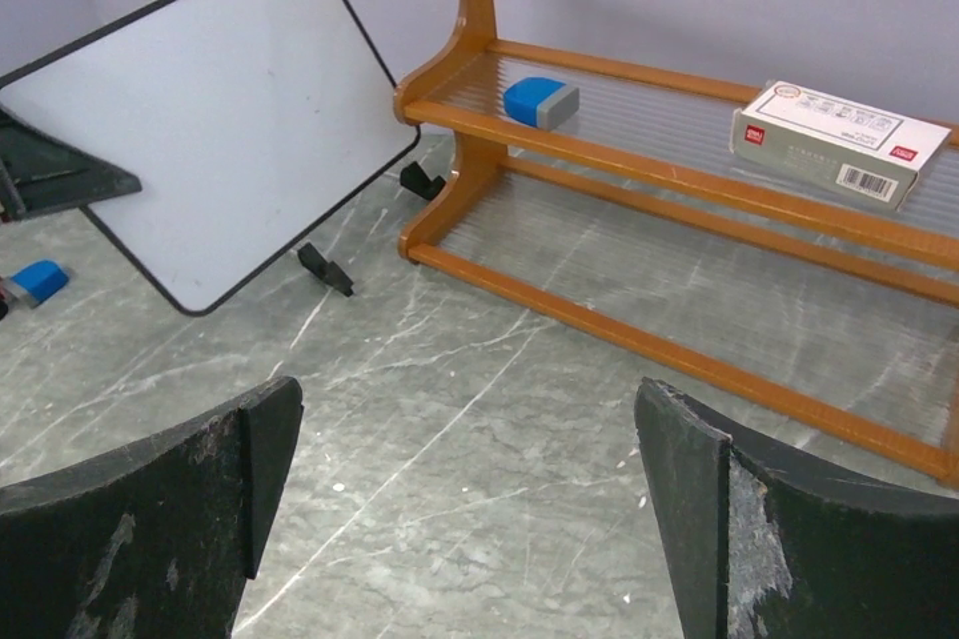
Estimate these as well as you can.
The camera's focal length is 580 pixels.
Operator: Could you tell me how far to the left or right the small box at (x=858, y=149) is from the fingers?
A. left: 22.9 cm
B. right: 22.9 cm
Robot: B.
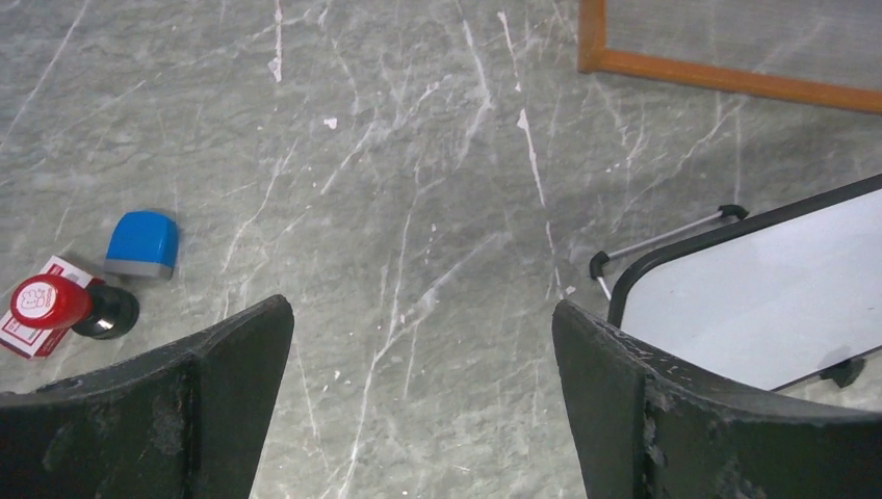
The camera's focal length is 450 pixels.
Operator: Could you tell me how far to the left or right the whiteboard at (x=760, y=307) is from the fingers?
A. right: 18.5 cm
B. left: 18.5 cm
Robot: A.
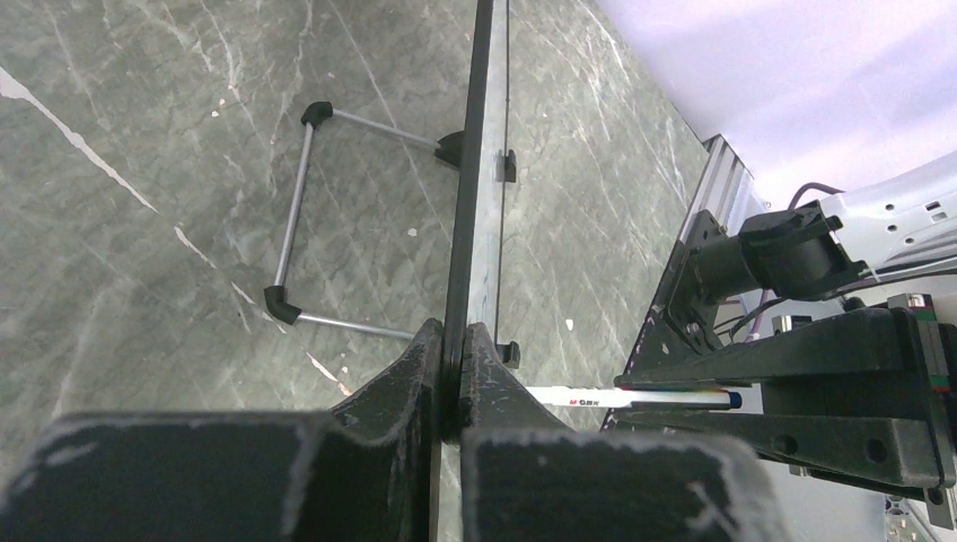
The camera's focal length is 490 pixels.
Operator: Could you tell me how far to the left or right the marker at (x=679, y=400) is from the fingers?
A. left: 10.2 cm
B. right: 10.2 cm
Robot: B.
